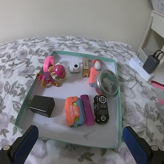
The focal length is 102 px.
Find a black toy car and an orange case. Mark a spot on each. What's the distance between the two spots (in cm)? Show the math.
Black toy car: pixel (101, 109), depth ~ 22.6 cm
Orange case: pixel (73, 111), depth ~ 22.3 cm
Difference across the image ~ 6.1 cm
Depth difference = 22.6 - 22.3 = 0.3 cm
Distance = sqrt(difference across the image**2 + depth difference**2) = sqrt(6.1**2 + 0.3**2) = 6.1 cm
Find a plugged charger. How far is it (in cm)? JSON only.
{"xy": [146, 68], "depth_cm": 32.0}
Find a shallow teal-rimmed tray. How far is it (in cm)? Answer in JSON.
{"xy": [118, 117], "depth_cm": 22.9}
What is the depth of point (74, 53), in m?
0.348
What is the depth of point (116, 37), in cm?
49.3
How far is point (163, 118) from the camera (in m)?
0.246
